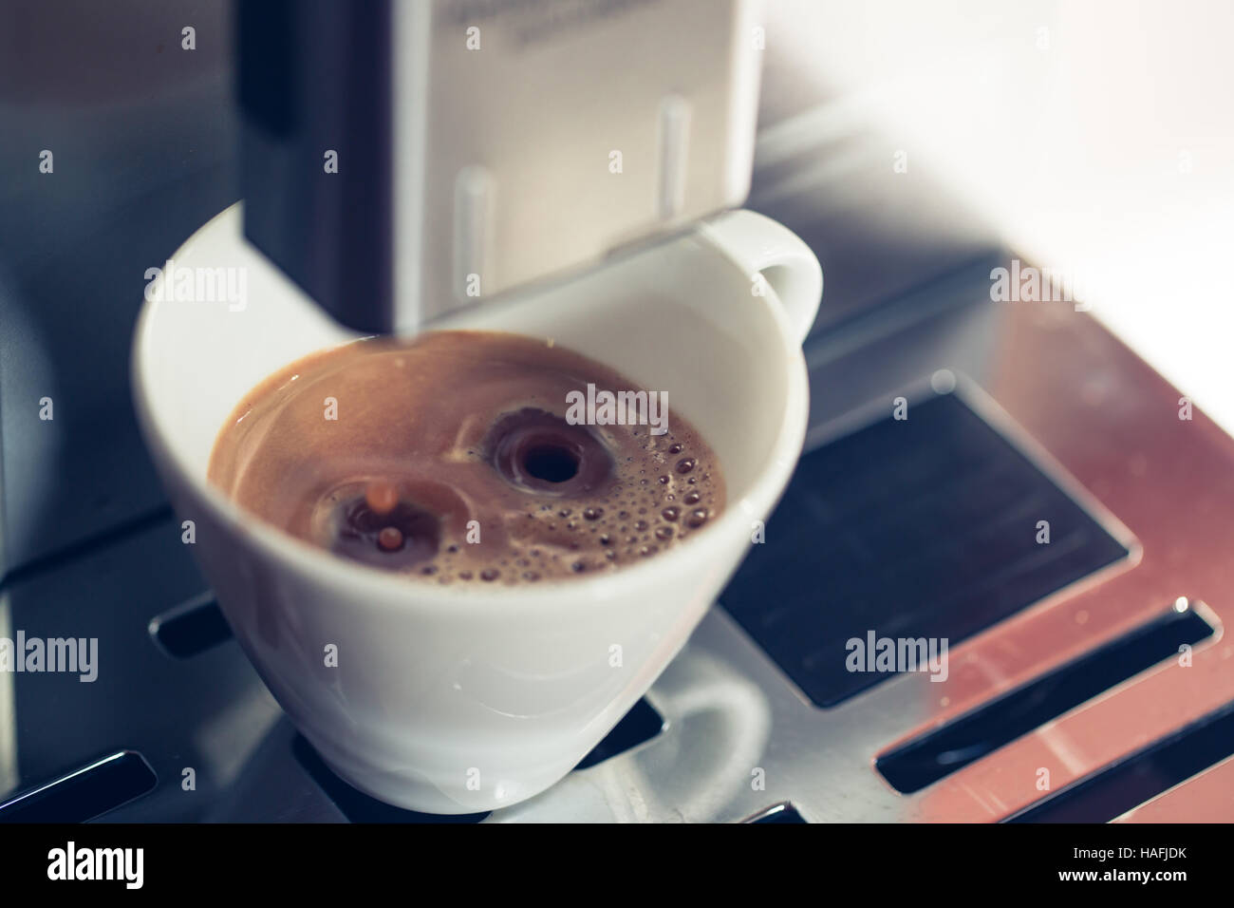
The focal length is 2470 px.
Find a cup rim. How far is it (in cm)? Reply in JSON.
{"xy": [476, 593], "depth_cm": 29.8}
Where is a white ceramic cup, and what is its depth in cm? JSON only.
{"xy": [484, 645], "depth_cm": 30.2}
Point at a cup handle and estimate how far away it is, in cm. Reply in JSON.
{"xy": [772, 261], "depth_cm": 34.6}
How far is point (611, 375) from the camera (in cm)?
36.5
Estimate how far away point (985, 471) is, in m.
0.40
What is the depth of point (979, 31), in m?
0.42
